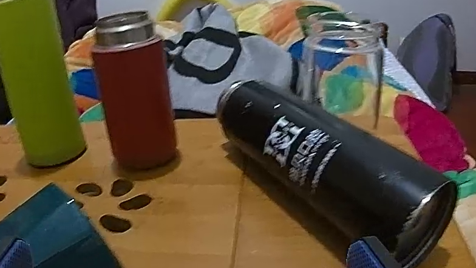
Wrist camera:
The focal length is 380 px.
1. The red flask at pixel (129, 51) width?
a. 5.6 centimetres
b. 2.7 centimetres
a. 5.6 centimetres
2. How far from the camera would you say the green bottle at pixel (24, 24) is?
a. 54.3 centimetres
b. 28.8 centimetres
b. 28.8 centimetres
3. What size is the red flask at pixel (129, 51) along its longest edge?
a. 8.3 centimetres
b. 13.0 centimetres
b. 13.0 centimetres
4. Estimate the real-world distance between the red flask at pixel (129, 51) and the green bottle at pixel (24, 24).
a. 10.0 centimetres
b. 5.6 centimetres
a. 10.0 centimetres
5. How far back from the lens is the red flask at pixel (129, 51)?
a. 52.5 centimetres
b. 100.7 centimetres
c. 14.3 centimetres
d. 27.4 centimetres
d. 27.4 centimetres
